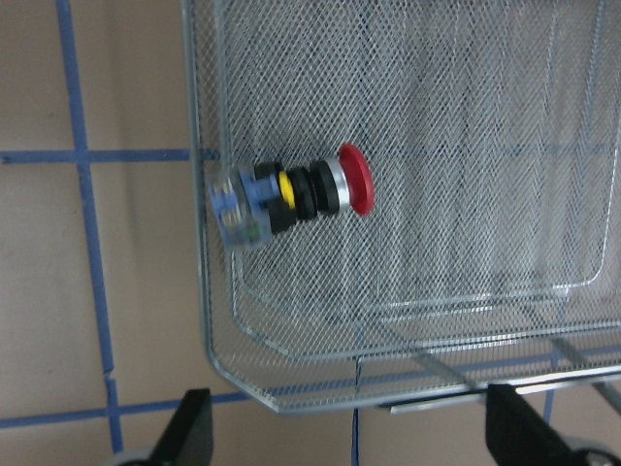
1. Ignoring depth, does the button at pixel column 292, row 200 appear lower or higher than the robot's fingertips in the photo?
higher
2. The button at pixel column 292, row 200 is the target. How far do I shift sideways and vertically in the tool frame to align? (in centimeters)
2.7 to the left, 6.2 up
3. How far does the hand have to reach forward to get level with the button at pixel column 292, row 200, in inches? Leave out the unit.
7.3
